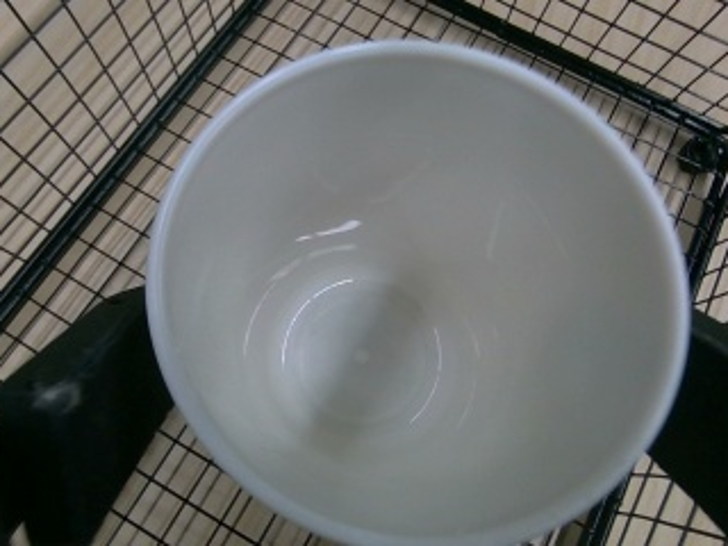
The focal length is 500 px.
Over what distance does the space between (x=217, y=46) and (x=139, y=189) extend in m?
0.07

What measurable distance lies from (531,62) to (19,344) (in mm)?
226

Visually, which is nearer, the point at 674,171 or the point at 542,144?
the point at 542,144

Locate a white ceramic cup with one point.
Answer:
(417, 292)

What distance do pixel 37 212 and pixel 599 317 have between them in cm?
18.8

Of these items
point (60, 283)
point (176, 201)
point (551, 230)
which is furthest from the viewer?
point (60, 283)

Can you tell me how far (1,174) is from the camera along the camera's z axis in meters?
0.18

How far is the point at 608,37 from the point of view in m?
0.23

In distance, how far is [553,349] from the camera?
91mm

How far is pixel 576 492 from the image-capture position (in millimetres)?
62

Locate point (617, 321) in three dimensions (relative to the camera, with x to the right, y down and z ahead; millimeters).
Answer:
(39, 8, 78)

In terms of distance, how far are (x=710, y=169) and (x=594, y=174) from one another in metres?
0.16

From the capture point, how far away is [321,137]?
0.09 metres

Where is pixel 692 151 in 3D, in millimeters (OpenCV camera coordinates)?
(131, -49, 202)

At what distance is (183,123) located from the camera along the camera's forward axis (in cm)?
19.3

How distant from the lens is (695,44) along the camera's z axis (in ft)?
0.75

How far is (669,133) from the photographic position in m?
0.21

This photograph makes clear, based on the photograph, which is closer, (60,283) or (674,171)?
(60,283)
